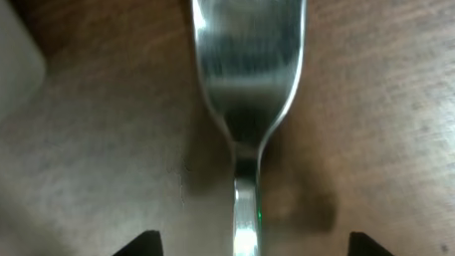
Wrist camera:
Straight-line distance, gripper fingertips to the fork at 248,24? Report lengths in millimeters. 62 mm
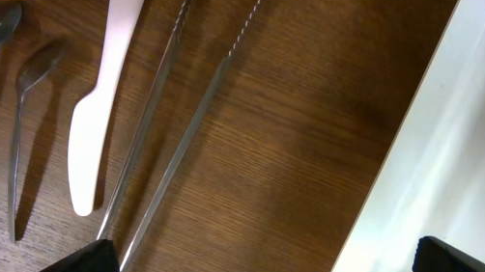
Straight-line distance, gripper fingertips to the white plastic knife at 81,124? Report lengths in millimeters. 160 mm
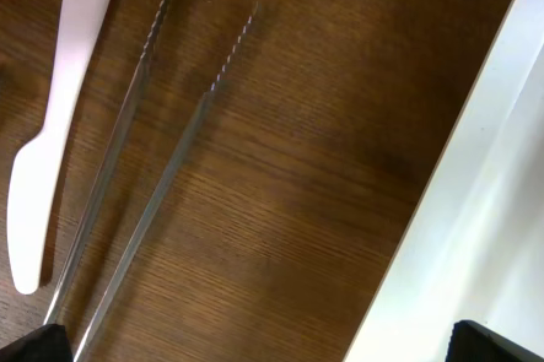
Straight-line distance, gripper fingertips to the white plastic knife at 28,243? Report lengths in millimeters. 156 mm
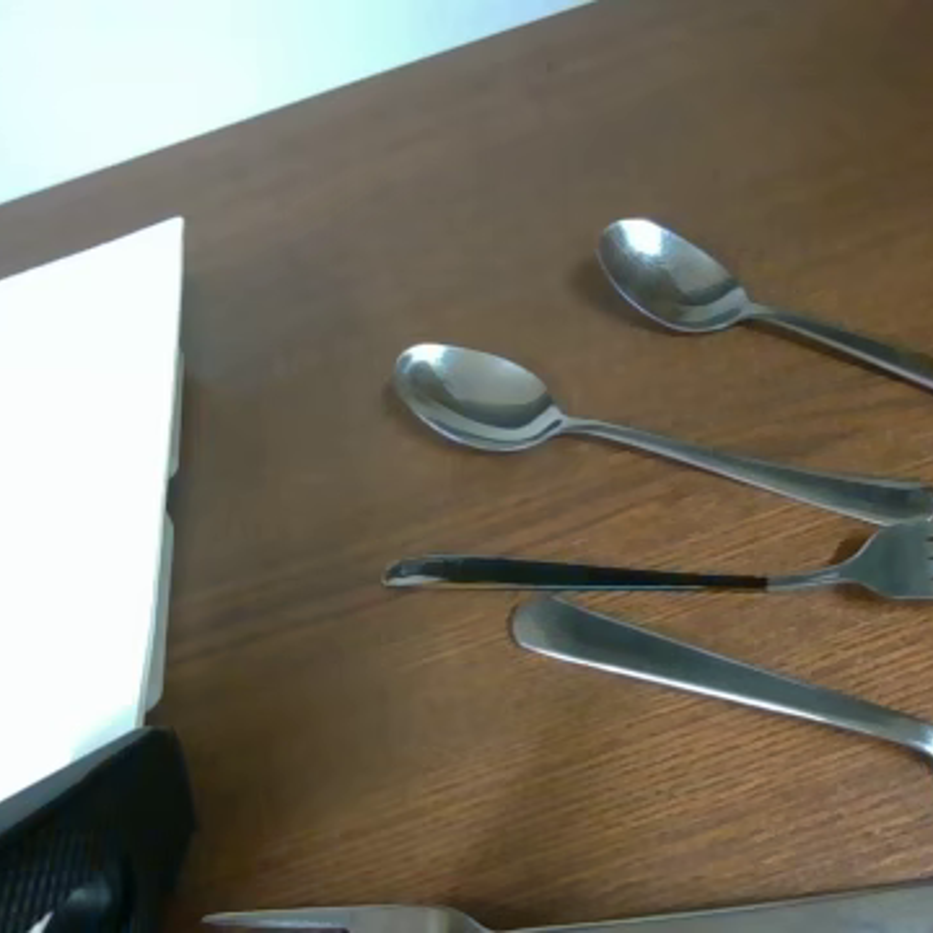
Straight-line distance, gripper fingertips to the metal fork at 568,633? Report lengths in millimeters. 154 mm
